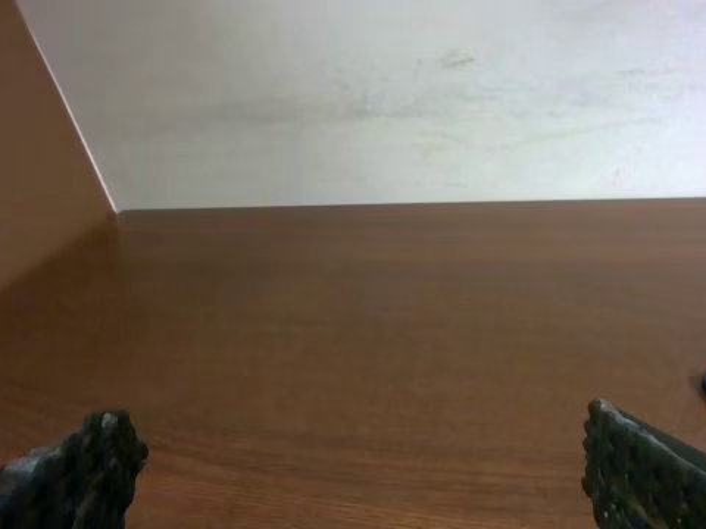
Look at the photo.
What's the z-distance of the spot at (171, 80) from the camera? -> About 24.4 inches from the camera.
The spot at (63, 65): more than 10 inches from the lens or not? Yes or no? -> Yes
Out of the spot at (486, 425) and the spot at (287, 190), which is closer in? -> That would be the spot at (486, 425).
Distance of the spot at (408, 155) from camera < 33 inches? Yes or no? -> Yes
Estimate depth: the spot at (63, 400). -> 14.7 inches, roughly.
What's the z-distance of the spot at (222, 93) from the camera? -> Maybe 24.1 inches.
What is the direct line distance between the spot at (63, 65) and the spot at (222, 93)? -> About 9.0 inches apart.
how far between the spot at (408, 155) and the spot at (486, 425) -> They're about 14.9 inches apart.
